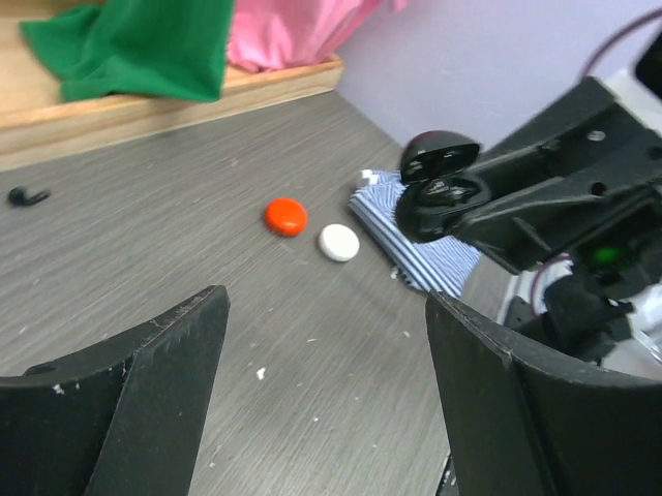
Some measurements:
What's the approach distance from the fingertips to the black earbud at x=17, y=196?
~6.7 in.
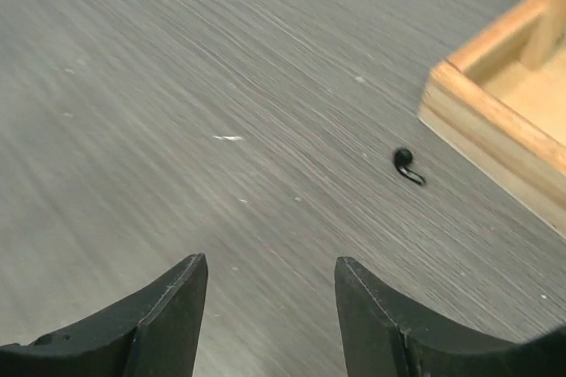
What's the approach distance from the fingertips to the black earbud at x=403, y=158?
~5.6 in.
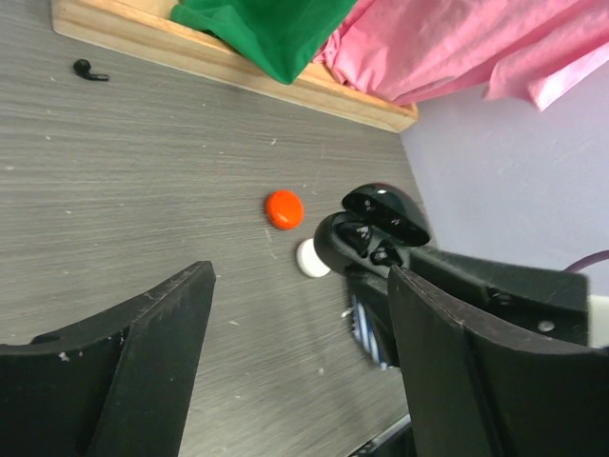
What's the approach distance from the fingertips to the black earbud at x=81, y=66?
~10.3 in.
